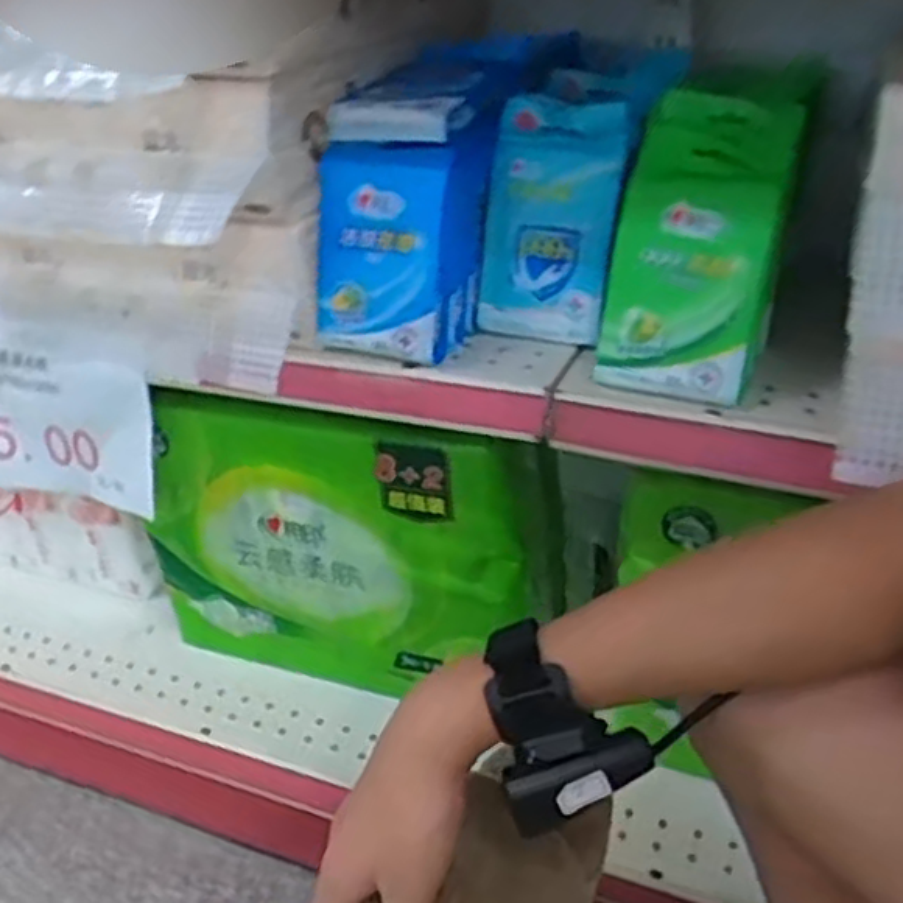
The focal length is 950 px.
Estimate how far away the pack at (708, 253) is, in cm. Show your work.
Opposite edges: (745, 66), (668, 397)
Physical span ≈ 19.8 cm
Apparent span = sqrt((745 - 668)^2 + (397 - 66)^2) = 340 px
Depth = focal length * physical span / apparent span = 950 * 19.8 / 340 = 55.3 cm
